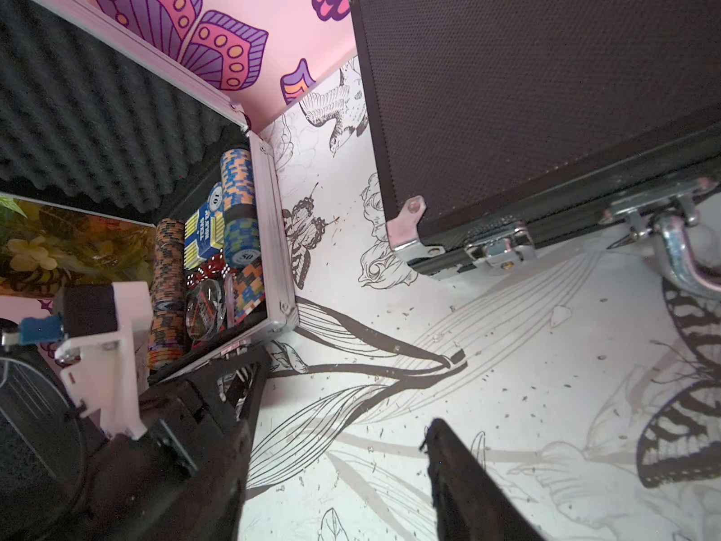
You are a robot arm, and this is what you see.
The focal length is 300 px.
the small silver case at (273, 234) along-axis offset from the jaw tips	20.0 centimetres
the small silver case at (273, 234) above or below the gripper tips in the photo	above
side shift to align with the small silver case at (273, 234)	left by 6.2 centimetres
